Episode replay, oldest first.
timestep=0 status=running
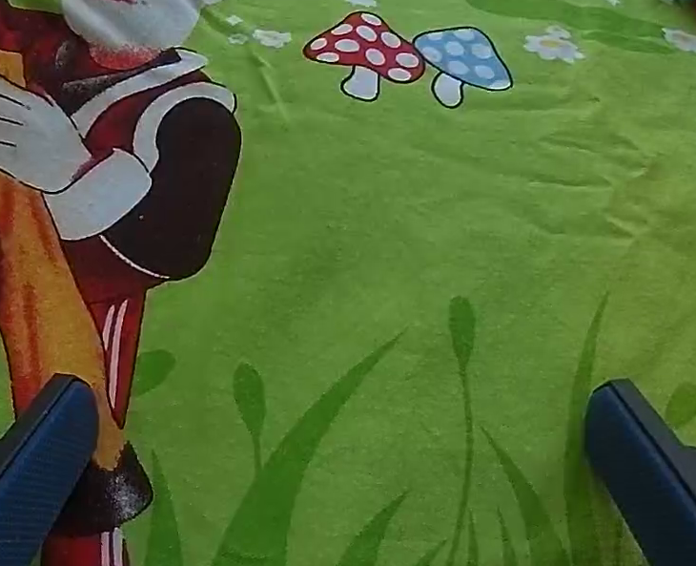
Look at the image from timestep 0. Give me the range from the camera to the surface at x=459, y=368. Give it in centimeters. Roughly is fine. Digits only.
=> 12
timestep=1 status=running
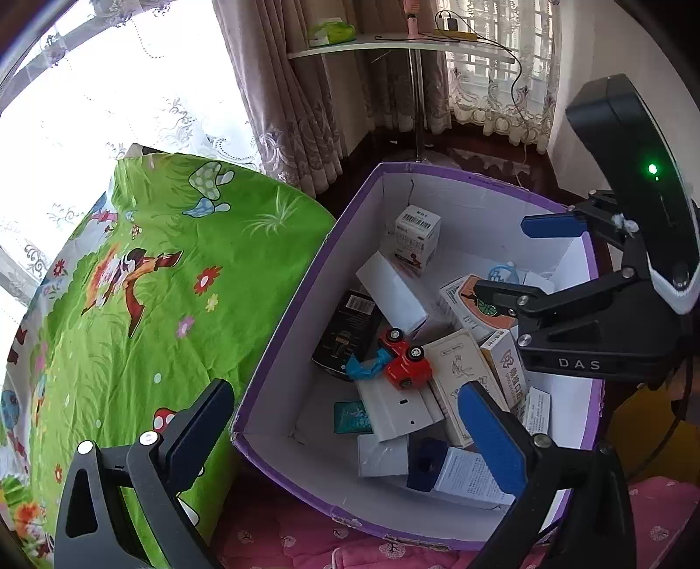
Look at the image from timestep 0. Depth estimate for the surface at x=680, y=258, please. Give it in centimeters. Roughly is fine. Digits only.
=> 14
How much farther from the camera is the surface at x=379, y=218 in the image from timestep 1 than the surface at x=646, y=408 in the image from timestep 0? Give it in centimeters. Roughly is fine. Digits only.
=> 22
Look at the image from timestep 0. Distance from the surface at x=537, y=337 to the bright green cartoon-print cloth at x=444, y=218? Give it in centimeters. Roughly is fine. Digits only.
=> 4
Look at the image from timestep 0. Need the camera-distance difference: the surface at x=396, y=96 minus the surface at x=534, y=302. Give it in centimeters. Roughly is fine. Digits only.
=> 3
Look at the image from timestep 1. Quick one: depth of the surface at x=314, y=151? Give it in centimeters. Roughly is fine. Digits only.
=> 92
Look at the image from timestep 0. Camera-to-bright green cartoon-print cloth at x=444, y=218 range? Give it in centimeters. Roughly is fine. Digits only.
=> 14
